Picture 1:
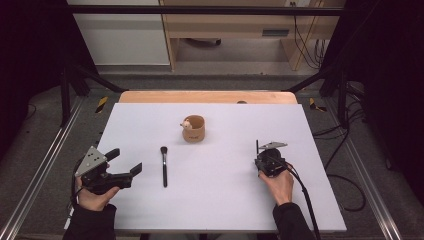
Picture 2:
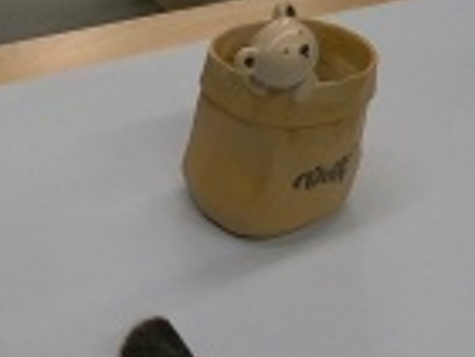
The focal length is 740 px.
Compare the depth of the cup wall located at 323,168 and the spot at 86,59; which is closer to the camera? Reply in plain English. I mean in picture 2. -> The cup wall located at 323,168 is nearer.
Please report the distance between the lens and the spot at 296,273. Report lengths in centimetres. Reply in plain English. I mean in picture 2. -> Roughly 32.9 cm.
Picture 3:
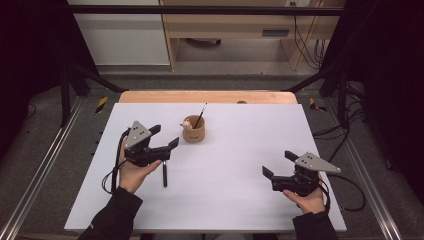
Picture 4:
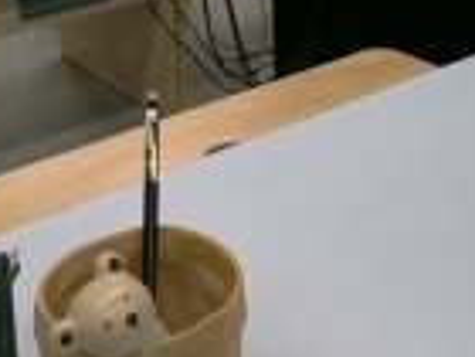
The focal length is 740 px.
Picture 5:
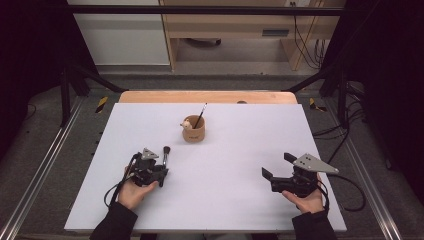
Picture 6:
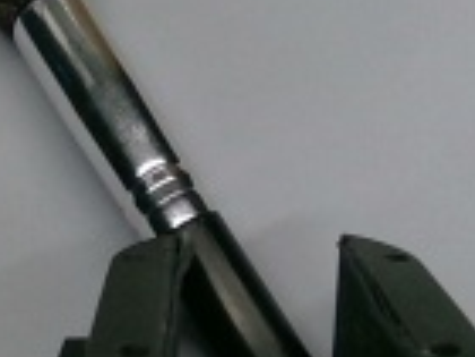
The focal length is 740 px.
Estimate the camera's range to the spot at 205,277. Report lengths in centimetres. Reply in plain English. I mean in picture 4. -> 29.3 cm from the camera.
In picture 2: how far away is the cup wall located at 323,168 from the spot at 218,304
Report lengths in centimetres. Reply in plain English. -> I get 7.8 cm.
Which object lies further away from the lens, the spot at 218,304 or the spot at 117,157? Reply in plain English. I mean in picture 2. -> Probably the spot at 117,157.
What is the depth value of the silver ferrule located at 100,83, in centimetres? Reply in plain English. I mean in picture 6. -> Roughly 10.1 cm.
